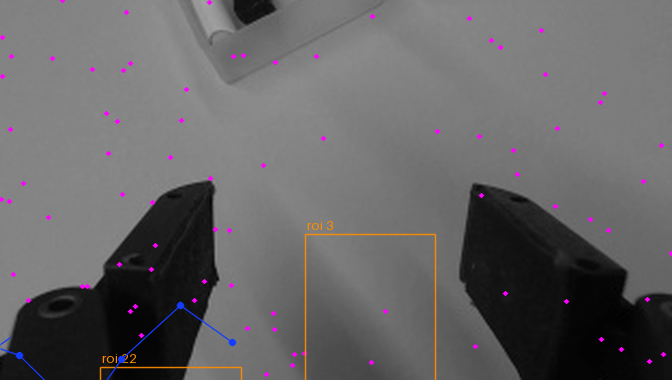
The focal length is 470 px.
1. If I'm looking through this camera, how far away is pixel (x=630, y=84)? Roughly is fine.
0.14 metres
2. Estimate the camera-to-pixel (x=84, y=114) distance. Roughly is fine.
0.19 metres
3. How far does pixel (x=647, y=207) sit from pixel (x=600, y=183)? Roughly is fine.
0.01 metres
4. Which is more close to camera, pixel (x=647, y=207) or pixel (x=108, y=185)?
pixel (x=647, y=207)
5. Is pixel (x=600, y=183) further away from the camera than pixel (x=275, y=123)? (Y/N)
N
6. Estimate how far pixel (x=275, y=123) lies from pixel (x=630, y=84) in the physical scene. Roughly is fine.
0.11 metres
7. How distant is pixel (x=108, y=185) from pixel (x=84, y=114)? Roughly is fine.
0.04 metres
